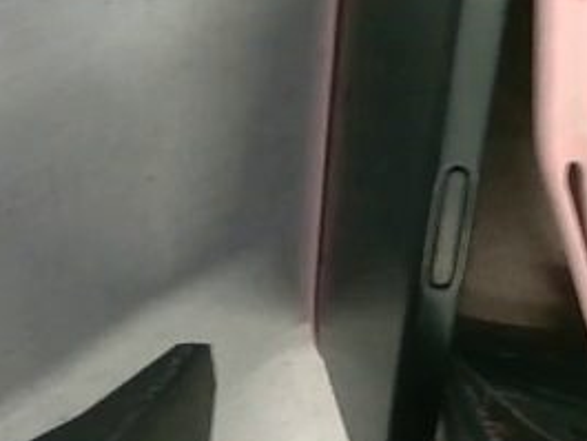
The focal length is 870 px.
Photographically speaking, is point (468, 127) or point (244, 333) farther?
point (244, 333)

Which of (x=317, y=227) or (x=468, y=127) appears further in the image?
(x=317, y=227)

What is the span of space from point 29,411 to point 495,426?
0.303ft

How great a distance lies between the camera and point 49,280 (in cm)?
15.5

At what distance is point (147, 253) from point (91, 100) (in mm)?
32

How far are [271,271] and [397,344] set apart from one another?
0.061 meters

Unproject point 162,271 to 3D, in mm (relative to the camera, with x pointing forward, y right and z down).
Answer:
(170, -25, 10)

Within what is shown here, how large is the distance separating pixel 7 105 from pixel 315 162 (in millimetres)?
68

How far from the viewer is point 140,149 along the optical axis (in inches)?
6.27

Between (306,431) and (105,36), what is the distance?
108 millimetres

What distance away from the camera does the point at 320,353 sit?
18.5 centimetres

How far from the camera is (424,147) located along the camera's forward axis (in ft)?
0.391

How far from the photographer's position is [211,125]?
6.60 inches

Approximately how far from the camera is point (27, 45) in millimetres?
141

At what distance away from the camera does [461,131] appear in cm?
11.5

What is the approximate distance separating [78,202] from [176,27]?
0.115 ft

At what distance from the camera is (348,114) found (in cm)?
15.8

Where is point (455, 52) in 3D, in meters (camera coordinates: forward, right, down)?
(0.112, 0.021, -0.021)

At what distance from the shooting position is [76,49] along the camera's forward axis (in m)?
0.146

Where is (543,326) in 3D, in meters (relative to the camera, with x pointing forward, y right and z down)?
(0.139, 0.041, 0.017)

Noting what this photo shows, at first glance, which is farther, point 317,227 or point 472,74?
point 317,227
